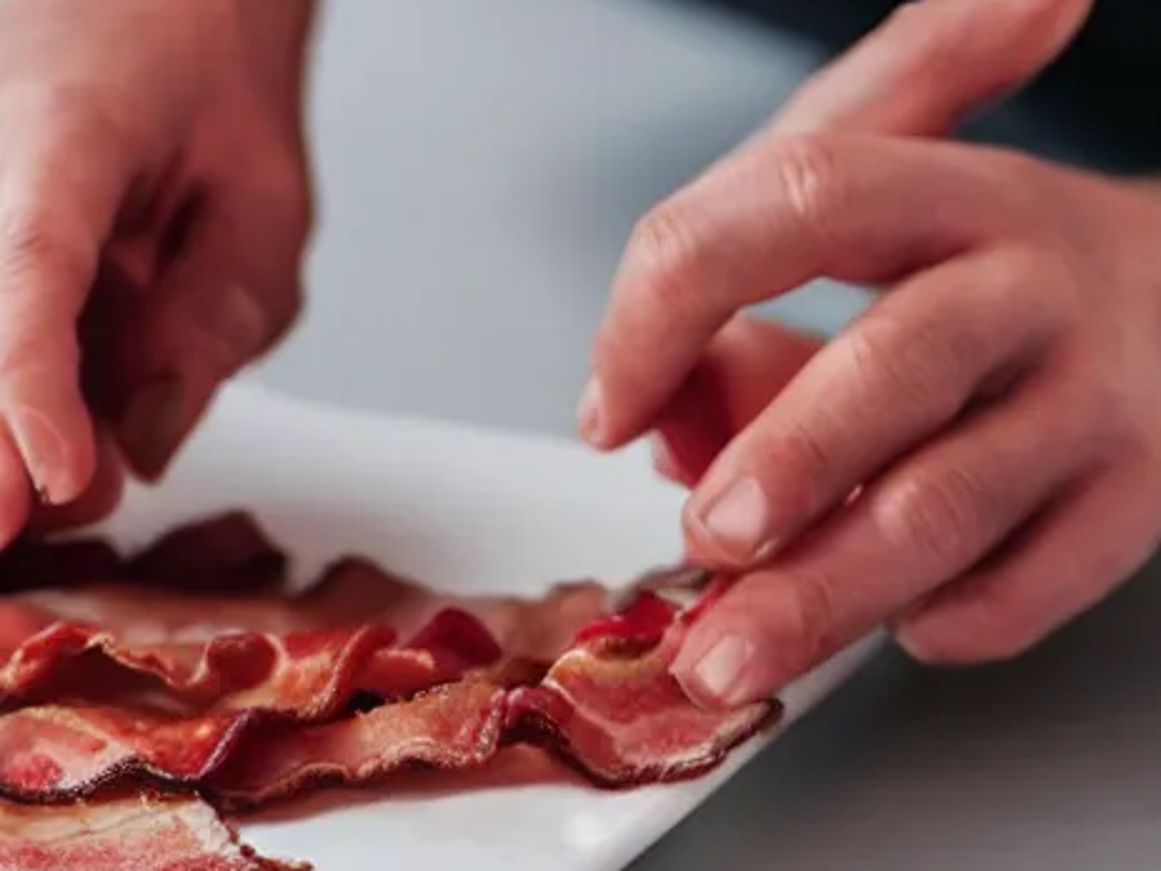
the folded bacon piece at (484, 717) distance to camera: 52 cm
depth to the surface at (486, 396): 75 cm
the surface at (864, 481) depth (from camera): 56 cm
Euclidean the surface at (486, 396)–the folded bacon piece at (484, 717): 24 cm
